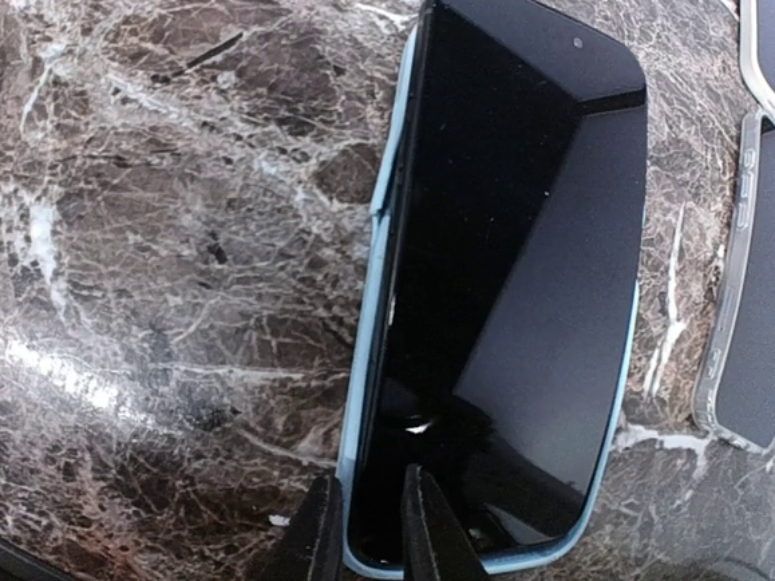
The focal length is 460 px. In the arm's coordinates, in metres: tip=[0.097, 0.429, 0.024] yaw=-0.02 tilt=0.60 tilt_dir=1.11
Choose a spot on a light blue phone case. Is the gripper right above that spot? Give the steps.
Light blue phone case: pixel (534, 557)
Where the gripper would land: (373, 494)
Error right in the picture ≈ 0.047 m
Error up in the picture ≈ -0.030 m
Picture right, in the arm's axes = (cos(yaw), sin(yaw)) = (cos(-0.02), sin(-0.02)) = (1.000, -0.020)
Picture up, in the arm's axes = (-sin(yaw), cos(yaw)) = (0.020, 1.000)
Move = error right × picture right + error up × picture up = 0.047 × (1.000, -0.020) + (-0.030) × (0.020, 1.000) = (0.046, -0.031) m
Target = tip + move = (0.097, 0.429) + (0.046, -0.031) = (0.143, 0.398) m
Distance to move = √(0.046² + (-0.031)²) = 0.055 m
Lined up (within 0.02 m)? 0.055 ≥ 0.02, so no
